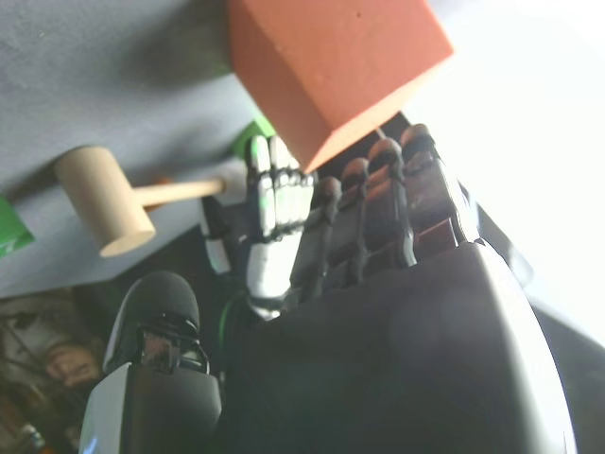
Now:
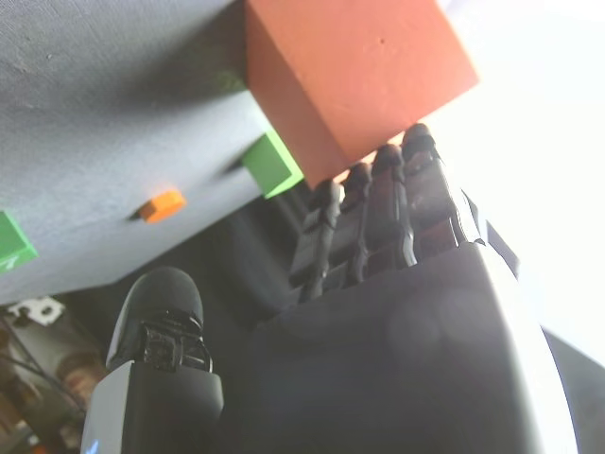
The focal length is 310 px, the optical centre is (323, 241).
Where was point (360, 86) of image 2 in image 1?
[339, 58]
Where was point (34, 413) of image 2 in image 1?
[38, 417]
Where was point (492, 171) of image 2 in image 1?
[481, 154]
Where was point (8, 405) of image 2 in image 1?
[12, 409]
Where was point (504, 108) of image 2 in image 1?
[490, 90]
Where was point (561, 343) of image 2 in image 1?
[555, 323]
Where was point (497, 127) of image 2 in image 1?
[484, 109]
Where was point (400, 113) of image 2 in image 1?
[378, 83]
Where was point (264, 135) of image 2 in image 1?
[253, 122]
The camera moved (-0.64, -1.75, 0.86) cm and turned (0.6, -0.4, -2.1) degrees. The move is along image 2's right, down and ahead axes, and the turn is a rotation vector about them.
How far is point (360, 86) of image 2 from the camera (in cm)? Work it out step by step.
In image 1: (339, 58)
Lens distortion: small
With the camera's turn undone = (339, 58) rotated by (-0.6, 0.4, 2.1) degrees = (348, 63)
Disparity in y = 63 - 86 = -23 px
Pixels from centre = 63 - 241 = -178 px
Depth = (focal length * move down - pixels from centre * move ahead) / disparity = (310 * (-1.75) - (-178) * 0.86) / (-23) = (-542.5 - (-153.08)) / (-23) = -389.42 / (-23) = 16.9 cm
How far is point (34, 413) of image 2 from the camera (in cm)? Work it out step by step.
In image 1: (38, 417)
Lens distortion: too large to triangulate
Depth by eye: about 167.0 cm
